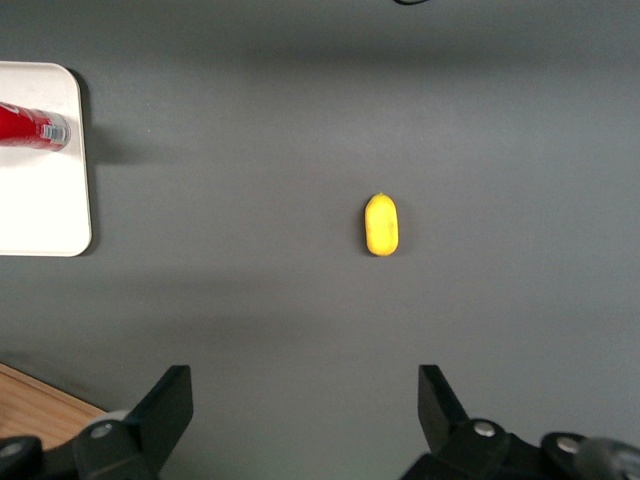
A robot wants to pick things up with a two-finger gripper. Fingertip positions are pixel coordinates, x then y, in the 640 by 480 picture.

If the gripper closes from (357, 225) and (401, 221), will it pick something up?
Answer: Yes

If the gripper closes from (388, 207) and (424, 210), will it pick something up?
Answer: No

